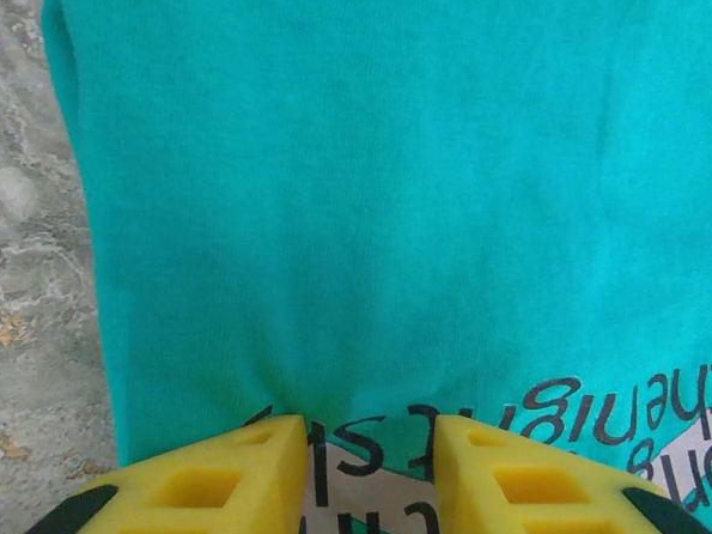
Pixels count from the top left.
### Which has more distance from the camera: the surface at (619, 489) or the teal t-shirt located at (391, 217)?
My answer is the teal t-shirt located at (391, 217).

### the depth at the surface at (340, 412)? [inches]
It's about 3.8 inches away.

### How far do you reckon the surface at (90, 235) is from the teal t-shirt located at (391, 217)? [inches]
Straight line: 2.4 inches.

### What's the distance from my viewpoint to the surface at (90, 235)? [inches]
Its depth is about 3.6 inches.

### Estimate the camera's range to the surface at (61, 484). [inches]
The surface at (61, 484) sits about 3.3 inches away.

